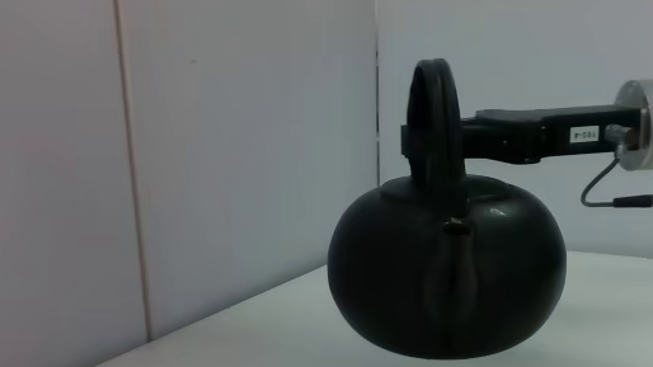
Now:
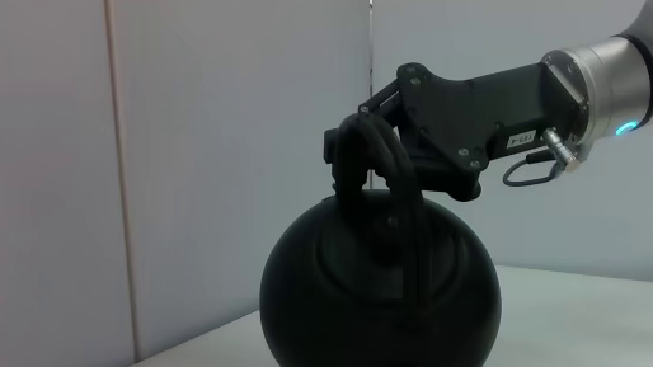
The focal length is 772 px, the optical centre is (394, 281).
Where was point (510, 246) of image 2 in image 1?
hidden
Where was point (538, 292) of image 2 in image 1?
hidden
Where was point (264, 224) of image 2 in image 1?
[273, 204]
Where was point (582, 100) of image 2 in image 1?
moved
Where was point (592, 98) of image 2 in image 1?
moved
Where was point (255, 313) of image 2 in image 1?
[265, 293]
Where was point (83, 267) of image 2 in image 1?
[95, 247]
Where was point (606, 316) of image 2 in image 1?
[613, 292]
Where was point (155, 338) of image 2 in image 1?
[167, 317]
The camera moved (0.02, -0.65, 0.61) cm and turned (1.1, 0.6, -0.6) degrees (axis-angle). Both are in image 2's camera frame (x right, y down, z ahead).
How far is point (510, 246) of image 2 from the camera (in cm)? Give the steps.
Same point in image 1: hidden, so can't triangulate
Depth by eye ≈ 88.4 cm
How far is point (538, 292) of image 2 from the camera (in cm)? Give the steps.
Same point in image 1: hidden, so can't triangulate
Depth by eye ≈ 78.0 cm
